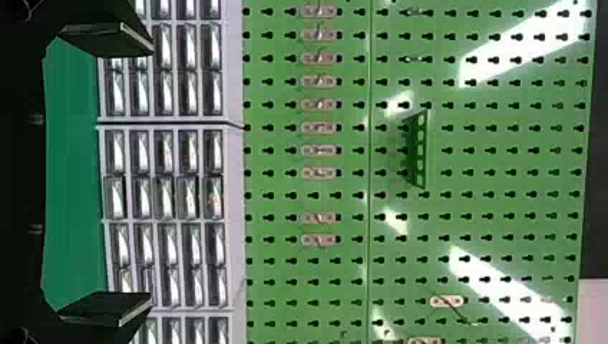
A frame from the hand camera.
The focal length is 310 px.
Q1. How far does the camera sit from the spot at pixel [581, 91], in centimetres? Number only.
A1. 68.0

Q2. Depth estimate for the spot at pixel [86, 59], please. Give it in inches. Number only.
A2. 19.7

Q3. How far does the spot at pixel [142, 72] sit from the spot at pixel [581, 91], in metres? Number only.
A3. 0.902

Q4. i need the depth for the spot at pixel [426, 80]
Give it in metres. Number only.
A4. 0.685

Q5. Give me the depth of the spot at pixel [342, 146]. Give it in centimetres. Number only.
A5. 68.2

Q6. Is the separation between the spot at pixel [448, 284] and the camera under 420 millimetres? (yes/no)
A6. no

